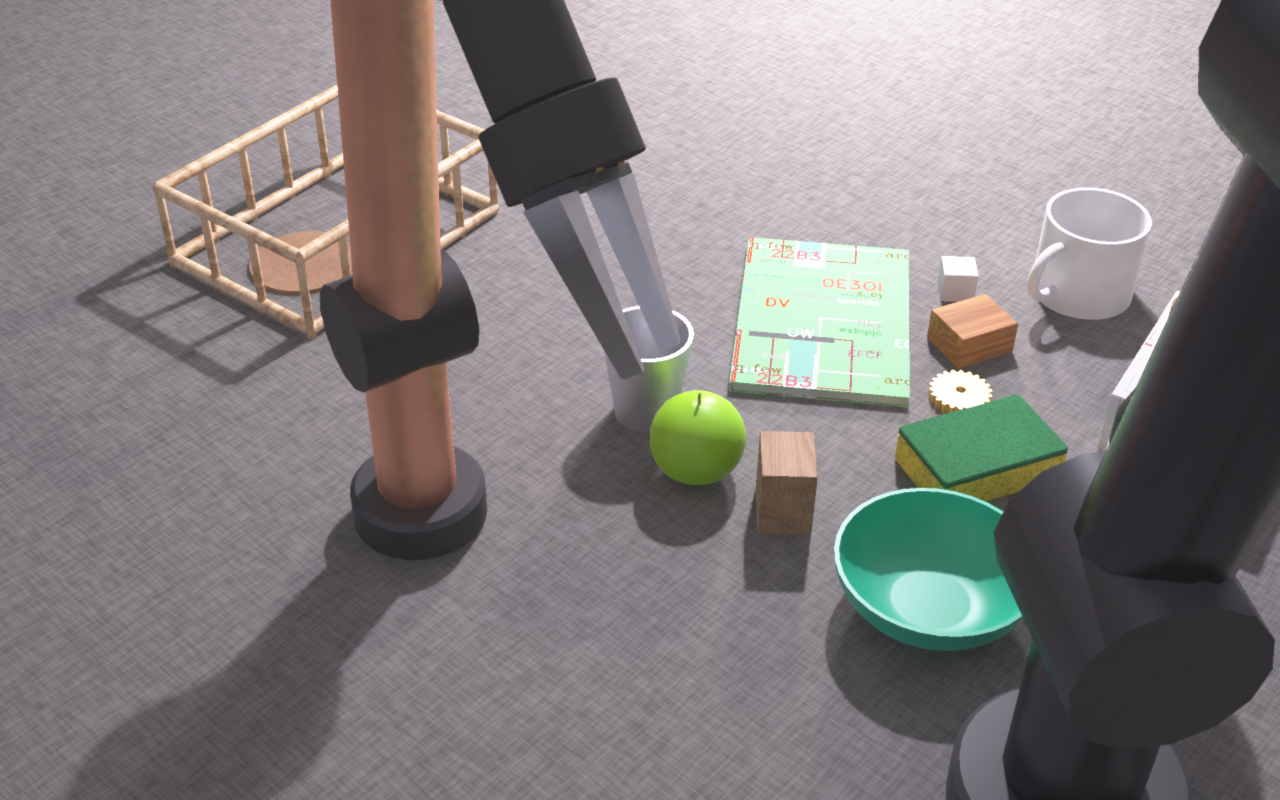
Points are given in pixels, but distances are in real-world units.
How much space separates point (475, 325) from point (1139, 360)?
0.51 m

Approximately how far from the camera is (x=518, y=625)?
105.4 cm

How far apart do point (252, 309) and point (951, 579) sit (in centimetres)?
63.6

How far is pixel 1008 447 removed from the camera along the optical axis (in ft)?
3.77

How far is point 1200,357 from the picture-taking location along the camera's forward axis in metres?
0.70

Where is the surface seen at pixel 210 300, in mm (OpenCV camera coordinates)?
(-371, -86, 1337)

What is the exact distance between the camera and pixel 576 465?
3.868ft

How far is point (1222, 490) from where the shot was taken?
0.72m

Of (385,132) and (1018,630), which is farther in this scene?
(1018,630)

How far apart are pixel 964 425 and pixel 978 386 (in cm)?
8.4

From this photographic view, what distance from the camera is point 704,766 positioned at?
0.96 m

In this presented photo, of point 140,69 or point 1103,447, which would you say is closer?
point 1103,447

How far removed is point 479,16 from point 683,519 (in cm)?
53.4

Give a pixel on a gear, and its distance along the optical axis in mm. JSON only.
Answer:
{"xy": [958, 391], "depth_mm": 1246}

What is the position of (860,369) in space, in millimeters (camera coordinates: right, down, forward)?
(179, -25, 1256)

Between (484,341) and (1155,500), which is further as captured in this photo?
(484,341)

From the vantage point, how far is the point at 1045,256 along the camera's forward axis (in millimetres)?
1286

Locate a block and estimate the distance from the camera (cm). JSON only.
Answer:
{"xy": [972, 330], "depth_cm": 126.5}

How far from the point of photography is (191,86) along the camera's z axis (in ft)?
5.35
